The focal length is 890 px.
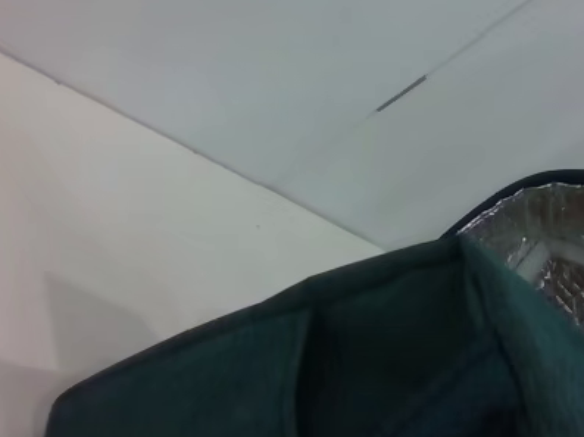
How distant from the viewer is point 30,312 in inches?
13.36

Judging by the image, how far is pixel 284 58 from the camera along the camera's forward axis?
53.4 cm

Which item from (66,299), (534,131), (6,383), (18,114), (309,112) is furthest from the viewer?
(534,131)

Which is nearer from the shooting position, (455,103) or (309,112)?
(309,112)

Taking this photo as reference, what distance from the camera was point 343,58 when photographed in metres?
0.562

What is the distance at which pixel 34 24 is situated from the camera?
1.393 ft

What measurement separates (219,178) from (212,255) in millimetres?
94

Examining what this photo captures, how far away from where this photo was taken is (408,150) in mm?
723

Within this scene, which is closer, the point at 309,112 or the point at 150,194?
the point at 150,194

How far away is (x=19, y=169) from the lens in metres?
0.391

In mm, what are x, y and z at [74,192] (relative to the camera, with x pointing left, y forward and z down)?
(100, 422, -12)

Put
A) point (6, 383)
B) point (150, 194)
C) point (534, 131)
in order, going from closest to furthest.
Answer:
point (6, 383) < point (150, 194) < point (534, 131)

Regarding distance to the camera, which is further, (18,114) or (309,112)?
(309,112)

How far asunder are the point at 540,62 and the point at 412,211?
0.207 metres

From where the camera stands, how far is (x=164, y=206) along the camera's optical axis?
0.500 meters

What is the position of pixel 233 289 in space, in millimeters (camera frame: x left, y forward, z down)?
(34, 520, 41)

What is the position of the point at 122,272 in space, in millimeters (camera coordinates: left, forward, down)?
(77, 418, 25)

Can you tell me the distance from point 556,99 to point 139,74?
42.1cm

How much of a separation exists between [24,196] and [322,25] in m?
0.218

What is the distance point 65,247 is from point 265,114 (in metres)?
0.223

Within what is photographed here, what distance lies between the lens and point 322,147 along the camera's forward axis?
0.652m

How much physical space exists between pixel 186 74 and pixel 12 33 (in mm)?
108

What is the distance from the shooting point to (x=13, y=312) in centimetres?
33.1
